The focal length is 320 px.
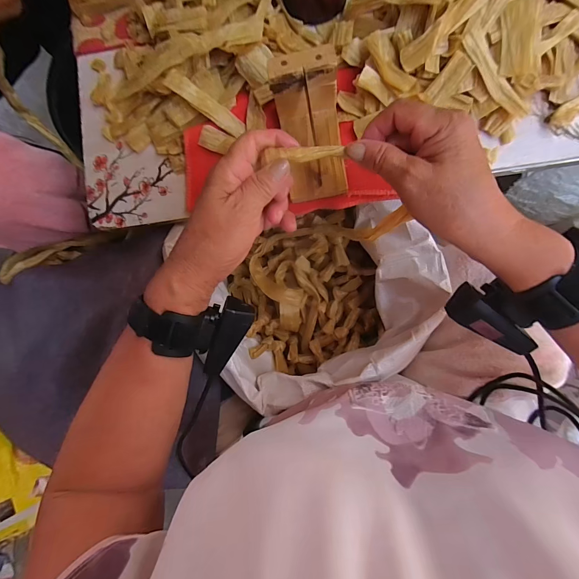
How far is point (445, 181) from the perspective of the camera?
207mm

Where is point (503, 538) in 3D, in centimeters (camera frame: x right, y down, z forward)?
(10.5, 12.2, 16.1)

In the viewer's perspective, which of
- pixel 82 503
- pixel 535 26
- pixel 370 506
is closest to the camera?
pixel 370 506

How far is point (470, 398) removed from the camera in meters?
0.356

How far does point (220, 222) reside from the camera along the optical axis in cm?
23.8

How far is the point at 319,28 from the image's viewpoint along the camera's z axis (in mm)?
358

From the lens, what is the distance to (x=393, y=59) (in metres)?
0.321

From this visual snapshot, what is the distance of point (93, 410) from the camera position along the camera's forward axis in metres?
0.250

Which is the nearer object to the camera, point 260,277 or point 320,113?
point 320,113

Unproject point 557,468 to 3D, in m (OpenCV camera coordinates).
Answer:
(0.163, 0.109, 0.198)

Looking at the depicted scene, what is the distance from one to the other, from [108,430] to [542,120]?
1.576 feet

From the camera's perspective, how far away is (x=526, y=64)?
11.73 inches

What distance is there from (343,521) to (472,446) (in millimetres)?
108

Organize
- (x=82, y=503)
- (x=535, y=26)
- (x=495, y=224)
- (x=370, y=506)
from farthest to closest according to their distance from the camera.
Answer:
1. (x=535, y=26)
2. (x=82, y=503)
3. (x=495, y=224)
4. (x=370, y=506)

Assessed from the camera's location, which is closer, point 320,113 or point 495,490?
point 495,490

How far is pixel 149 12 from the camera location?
1.164 ft

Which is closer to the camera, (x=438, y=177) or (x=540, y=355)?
(x=438, y=177)

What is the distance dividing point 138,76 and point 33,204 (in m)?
0.259

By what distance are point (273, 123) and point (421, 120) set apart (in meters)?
0.189

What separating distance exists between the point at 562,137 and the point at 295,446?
1.260 ft

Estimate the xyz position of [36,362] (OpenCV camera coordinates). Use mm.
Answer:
(-357, 103, 460)

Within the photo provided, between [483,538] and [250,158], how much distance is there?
275mm

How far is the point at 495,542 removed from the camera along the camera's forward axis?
0.528ft
